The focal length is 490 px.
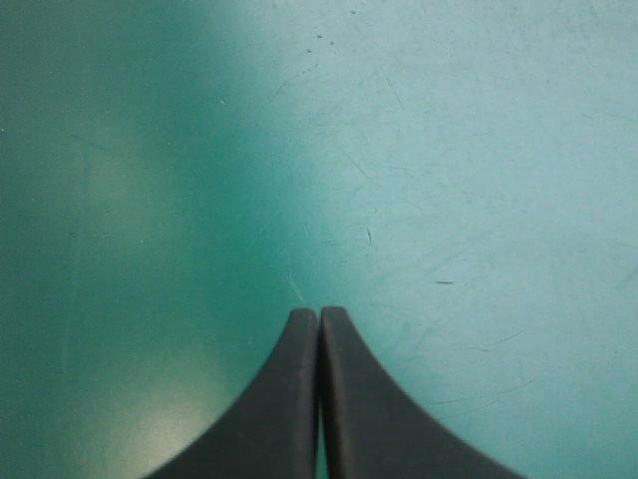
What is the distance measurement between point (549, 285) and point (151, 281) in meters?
0.23

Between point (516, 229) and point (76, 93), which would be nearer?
point (516, 229)

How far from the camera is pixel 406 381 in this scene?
0.27m

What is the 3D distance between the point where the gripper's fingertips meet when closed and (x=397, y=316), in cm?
16.7

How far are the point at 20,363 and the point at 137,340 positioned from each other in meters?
0.07

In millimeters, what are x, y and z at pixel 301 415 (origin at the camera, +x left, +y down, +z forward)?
(2, 30, 74)

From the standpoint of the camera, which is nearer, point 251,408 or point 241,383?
point 251,408

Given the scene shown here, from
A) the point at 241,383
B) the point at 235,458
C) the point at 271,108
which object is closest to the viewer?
the point at 235,458

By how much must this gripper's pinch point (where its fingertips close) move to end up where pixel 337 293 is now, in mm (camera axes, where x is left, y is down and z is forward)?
(-11, 14, 167)

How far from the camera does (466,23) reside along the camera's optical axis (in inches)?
13.09

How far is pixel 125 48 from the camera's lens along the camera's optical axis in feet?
1.18

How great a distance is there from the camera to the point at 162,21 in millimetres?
364

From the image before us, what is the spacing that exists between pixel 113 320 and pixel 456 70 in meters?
0.27

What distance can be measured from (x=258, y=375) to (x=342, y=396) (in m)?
0.02

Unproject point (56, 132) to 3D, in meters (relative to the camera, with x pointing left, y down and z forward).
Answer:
(0.179, -0.057, 0.345)

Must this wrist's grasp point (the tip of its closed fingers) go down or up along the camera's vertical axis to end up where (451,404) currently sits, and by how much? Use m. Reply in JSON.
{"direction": "down", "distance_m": 0.068}

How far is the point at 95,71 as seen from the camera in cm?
35.7

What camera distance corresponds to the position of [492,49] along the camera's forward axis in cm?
32.4

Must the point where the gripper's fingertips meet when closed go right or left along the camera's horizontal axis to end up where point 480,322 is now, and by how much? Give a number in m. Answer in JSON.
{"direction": "right", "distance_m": 0.089}

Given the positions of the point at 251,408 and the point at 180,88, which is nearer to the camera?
the point at 251,408

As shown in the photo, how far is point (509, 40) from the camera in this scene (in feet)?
1.06

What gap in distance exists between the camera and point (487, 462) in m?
0.06

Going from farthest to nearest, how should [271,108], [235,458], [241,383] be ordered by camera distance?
[271,108]
[241,383]
[235,458]

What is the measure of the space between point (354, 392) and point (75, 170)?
310 millimetres

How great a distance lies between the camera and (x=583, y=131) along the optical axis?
0.30 meters

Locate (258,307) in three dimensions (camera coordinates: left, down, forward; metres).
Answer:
(0.033, 0.055, 0.290)

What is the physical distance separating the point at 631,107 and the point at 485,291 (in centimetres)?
14.5
